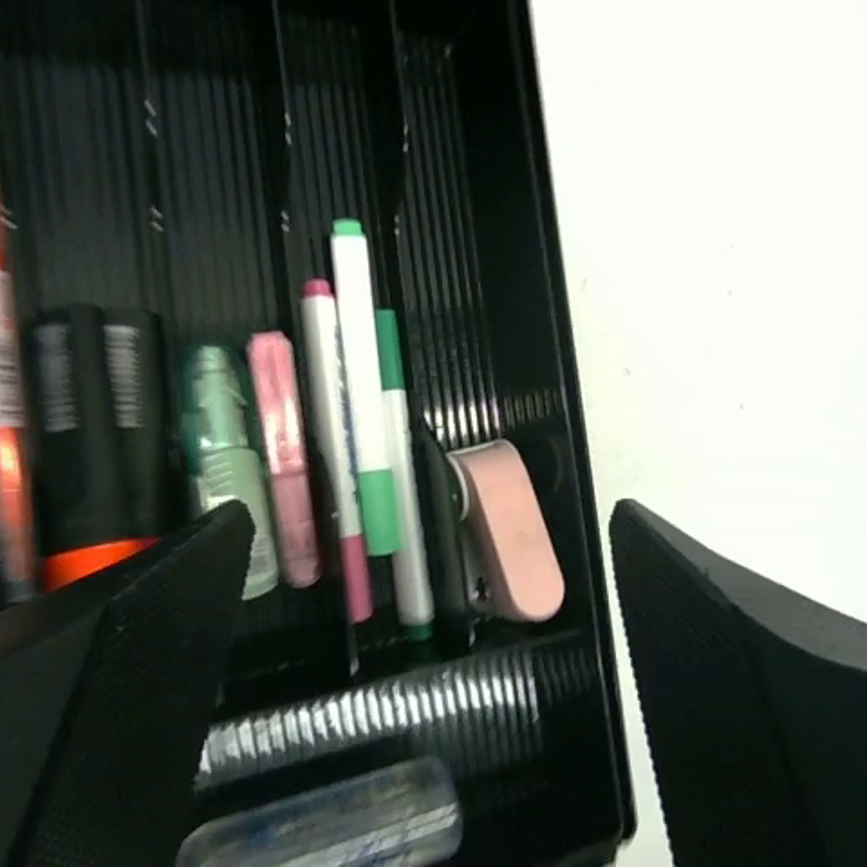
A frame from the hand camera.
find the forward offset of the pink eraser from the fingertips along the gripper's axis
Answer in m. Roughly is fine. Return JSON. -> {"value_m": 0.06}
what sideways move puts the gripper in line with the pink marker (m)? Roughly is fine. Return JSON. Count right as positive. -> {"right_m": -0.05}
How far is the pink eraser laterally from where the fingertips are (m)? Roughly is fine. Return JSON. Use signs: + is right. -> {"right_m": 0.03}
I need the approach-axis distance from the fingertips to the pink marker. Answer in m. Roughly is fine. Return JSON. -> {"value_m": 0.06}
